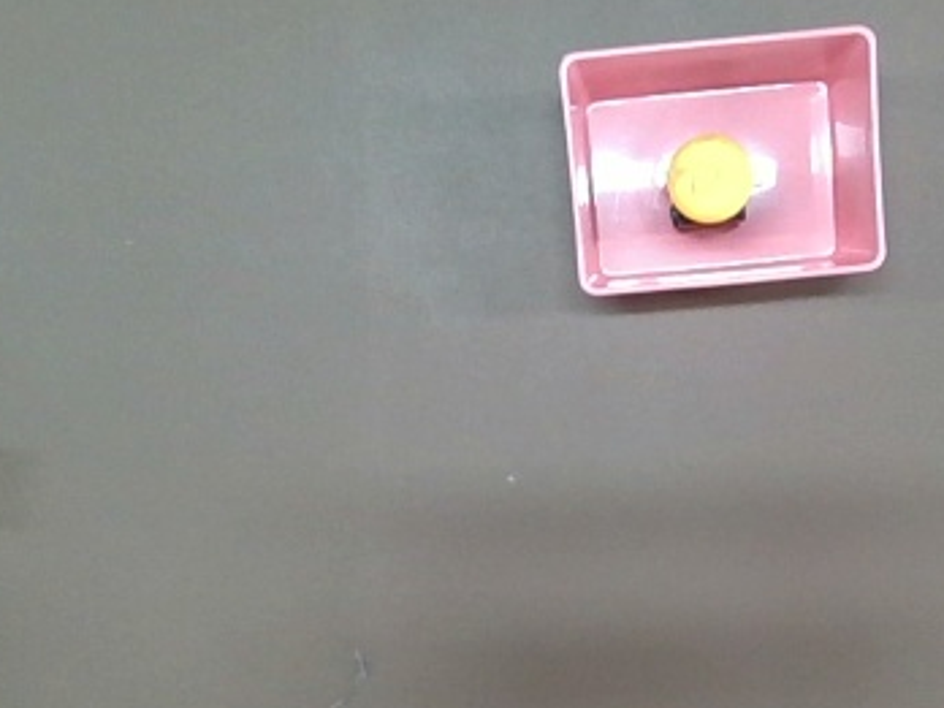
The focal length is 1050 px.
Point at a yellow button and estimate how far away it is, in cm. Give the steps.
Pixel: (709, 185)
Opposite edges: (710, 136), (710, 223)
Size in pixels = 223 − 136 = 87 px
Real size ≈ 3.8 cm
Distance from the camera = focal length × real size / size in pixels = 1050 × 3.8 / 87 = 45.9 cm
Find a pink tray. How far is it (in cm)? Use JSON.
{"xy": [793, 96], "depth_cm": 53.6}
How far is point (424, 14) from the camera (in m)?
0.531
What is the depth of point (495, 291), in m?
0.558
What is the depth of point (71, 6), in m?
0.529
